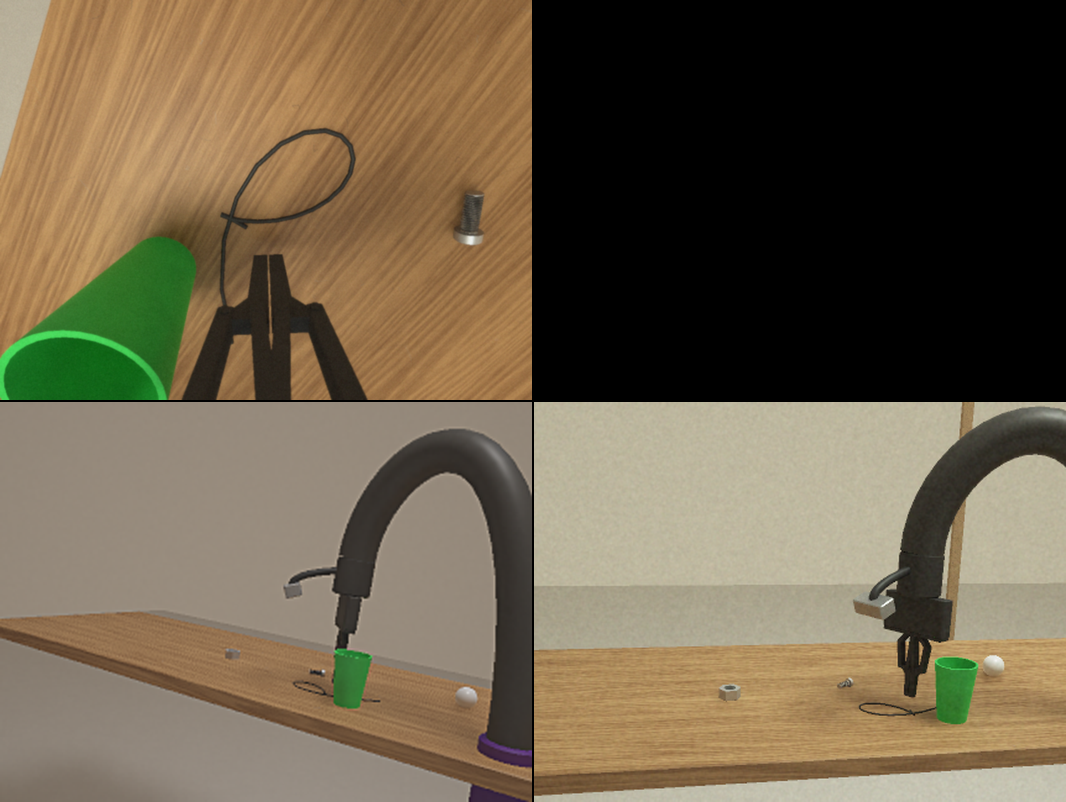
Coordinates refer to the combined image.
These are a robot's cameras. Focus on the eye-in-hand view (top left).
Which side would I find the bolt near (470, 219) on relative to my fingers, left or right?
right
